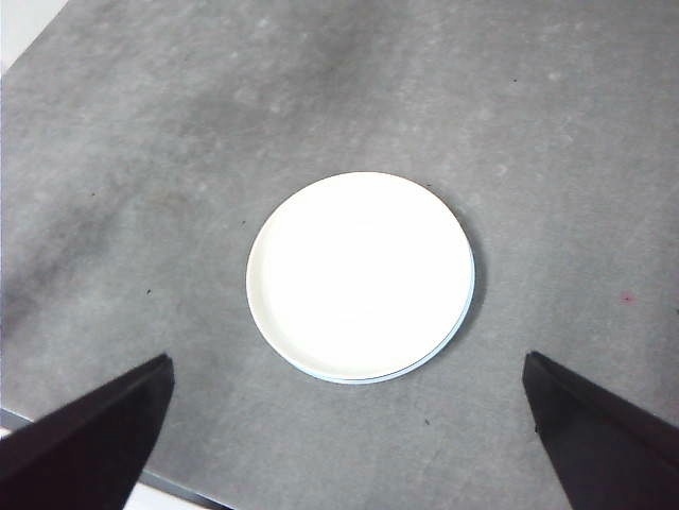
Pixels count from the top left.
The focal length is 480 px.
The white plate located at (360, 275) sits 454 mm from the camera.
The image puts point (601, 455) at a depth of 90 mm.
The straight-line distance between point (337, 421) and the white plate located at (360, 275) is 132 mm.
Point (421, 100) lies at roughly 554 mm from the camera.
